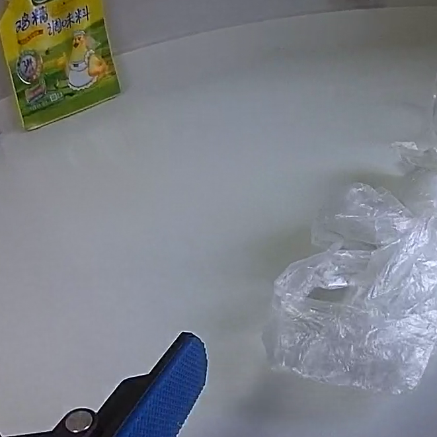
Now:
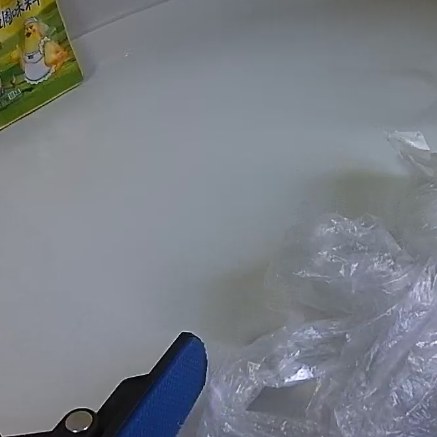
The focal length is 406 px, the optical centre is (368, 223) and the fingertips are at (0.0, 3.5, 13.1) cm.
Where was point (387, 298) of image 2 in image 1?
[397, 234]
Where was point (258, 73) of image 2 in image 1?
[281, 98]
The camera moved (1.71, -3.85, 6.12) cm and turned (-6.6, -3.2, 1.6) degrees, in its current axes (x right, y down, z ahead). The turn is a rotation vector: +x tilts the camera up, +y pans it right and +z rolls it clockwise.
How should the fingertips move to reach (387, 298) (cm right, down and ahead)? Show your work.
Match in image 1: (397, 234)
Lens distortion: small
Without the rotation = (397, 234) rotated by (6.6, 3.2, -1.6) degrees = (420, 186)
Disparity in y = 186 - 298 = -112 px
Pixels from centre = 186 - 223 = -37 px
Depth = (focal length · move down - pixels from centre · move ahead) / disparity = (406 · (-3.85) - (-37) · 6.12) / (-112) = (-1563.1 - (-226.44)) / (-112) = -1336.66 / (-112) = 11.9 cm
Right of the camera = (x - centre x) · depth / focal length = (387 - 368) · 11.9 / 406 = 0.6 cm
Down from the camera = (y - centre y) · depth / focal length = (298 - 223) · 11.9 / 406 = 2.2 cm
Offset = (right, down, depth) - fingertips = (0.6, 2.2, 11.9) - (0.0, 3.5, 13.1) = (0.6, -1.3, -1.2) cm
If I closed now, would that point be between the fingertips? maybe
